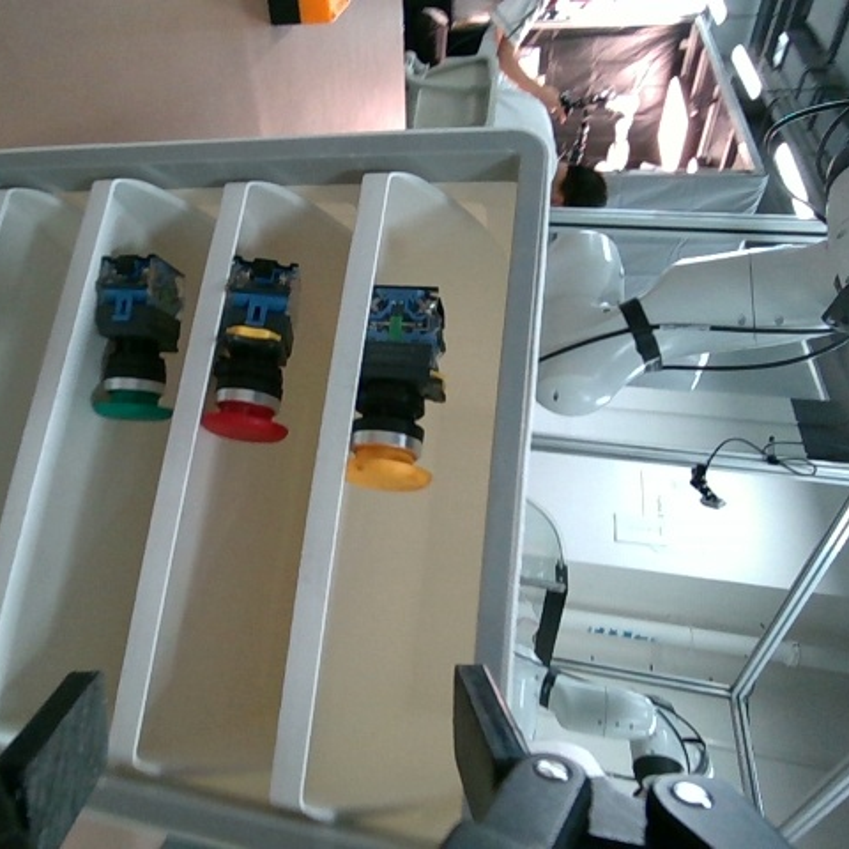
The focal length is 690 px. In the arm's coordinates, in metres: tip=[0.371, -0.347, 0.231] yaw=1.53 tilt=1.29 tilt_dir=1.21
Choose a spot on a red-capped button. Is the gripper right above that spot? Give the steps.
Red-capped button: at (244, 420)
Spot straight below the gripper: left of the image
Offset right in the image ≈ 0.126 m
Offset up in the image ≈ 0.015 m
Image right, in the arm's axes = (cos(yaw), sin(yaw)) = (cos(1.53), sin(1.53)) = (0.041, 0.999)
Image up, in the arm's axes = (-sin(yaw), cos(yaw)) = (-0.999, 0.041)
Move = offset right · image right + offset up · image up = 0.126 · (0.041, 0.999) + 0.015 · (-0.999, 0.041) = (-0.010, 0.126) m
Goal = tip + move = (0.371, -0.347) + (-0.010, 0.126) = (0.361, -0.221) m
Length of the move = √((-0.010)² + 0.126²) = 0.126 m
Lined up (within 0.02 m)? 0.126 ≥ 0.02, so no
